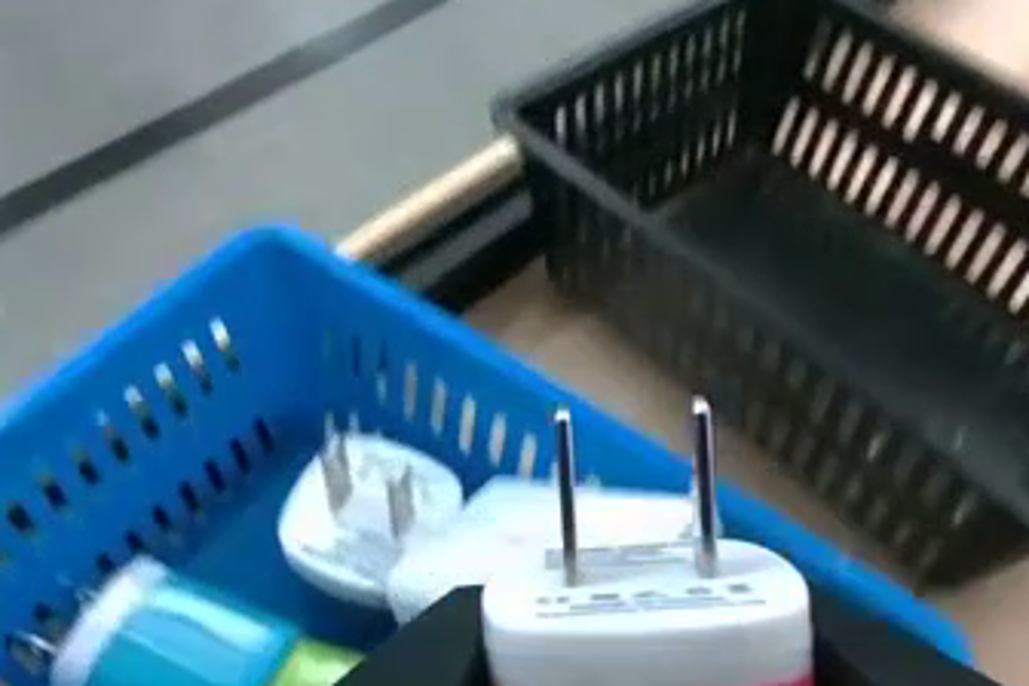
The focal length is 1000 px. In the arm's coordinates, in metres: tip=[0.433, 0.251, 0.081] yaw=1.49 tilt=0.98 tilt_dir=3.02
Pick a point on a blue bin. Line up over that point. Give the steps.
Blue bin: at (139, 457)
Where the gripper would land: (645, 620)
Offset right in the image ≈ -0.084 m
Offset up in the image ≈ 0.057 m
Image right, in the arm's axes = (cos(yaw), sin(yaw)) = (cos(1.49), sin(1.49)) = (0.081, 0.997)
Image up, in the arm's axes = (-sin(yaw), cos(yaw)) = (-0.997, 0.081)
Move = offset right × image right + offset up × image up = -0.084 × (0.081, 0.997) + 0.057 × (-0.997, 0.081) = (-0.064, -0.079) m
Target = tip + move = (0.433, 0.251) + (-0.064, -0.079) = (0.369, 0.172) m
Length of the move = √((-0.064)² + (-0.079)²) = 0.102 m
Lined up to begin with (within 0.02 m)? 0.102 ≥ 0.02, so no
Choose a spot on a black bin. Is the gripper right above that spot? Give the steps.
Black bin: at (969, 313)
Where the gripper would land: (645, 620)
Offset right in the image ≈ 0.106 m
Offset up in the image ≈ 0.137 m
Image right, in the arm's axes = (cos(yaw), sin(yaw)) = (cos(1.49), sin(1.49)) = (0.081, 0.997)
Image up, in the arm's axes = (-sin(yaw), cos(yaw)) = (-0.997, 0.081)
Move = offset right × image right + offset up × image up = 0.106 × (0.081, 0.997) + 0.137 × (-0.997, 0.081) = (-0.128, 0.117) m
Target = tip + move = (0.433, 0.251) + (-0.128, 0.117) = (0.305, 0.368) m
Length of the move = √((-0.128)² + 0.117²) = 0.173 m
Lined up (within 0.02 m)? 0.173 ≥ 0.02, so no
